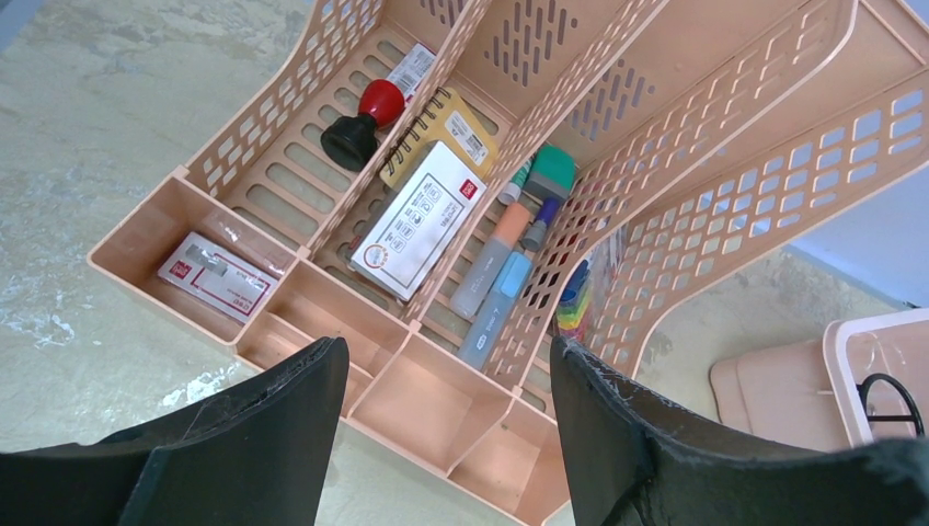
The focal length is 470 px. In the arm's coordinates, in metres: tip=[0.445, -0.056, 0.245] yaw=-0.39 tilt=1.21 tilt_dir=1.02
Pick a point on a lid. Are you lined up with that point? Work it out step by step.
Lid: pixel (517, 214)
Spot straight below the gripper: (339, 398)
Offset right in the image: about 0.137 m
Offset up in the image: about 0.162 m
Image right, in the arm's axes = (cos(yaw), sin(yaw)) = (cos(-0.39), sin(-0.39)) = (0.925, -0.380)
Image up, in the arm's axes = (-sin(yaw), cos(yaw)) = (0.380, 0.925)
Move = offset right * image right + offset up * image up = 0.137 * (0.925, -0.380) + 0.162 * (0.380, 0.925) = (0.188, 0.098) m
Goal = tip + move = (0.445, -0.056) + (0.188, 0.098) = (0.633, 0.042) m
Length of the move = sqrt(0.188^2 + 0.098^2) = 0.212 m
Lined up (within 0.02 m)? 0.212 >= 0.02, so no
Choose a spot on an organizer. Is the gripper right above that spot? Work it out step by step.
Organizer: pixel (730, 109)
Spot straight below the gripper: (339, 398)
Offset right in the image: about 0.184 m
Offset up in the image: about 0.159 m
Image right, in the arm's axes = (cos(yaw), sin(yaw)) = (cos(-0.39), sin(-0.39)) = (0.925, -0.380)
Image up, in the arm's axes = (-sin(yaw), cos(yaw)) = (0.380, 0.925)
Move = offset right * image right + offset up * image up = 0.184 * (0.925, -0.380) + 0.159 * (0.380, 0.925) = (0.231, 0.077) m
Goal = tip + move = (0.445, -0.056) + (0.231, 0.077) = (0.676, 0.021) m
Length of the move = sqrt(0.231^2 + 0.077^2) = 0.243 m
Lined up (within 0.02 m)? 0.243 >= 0.02, so no
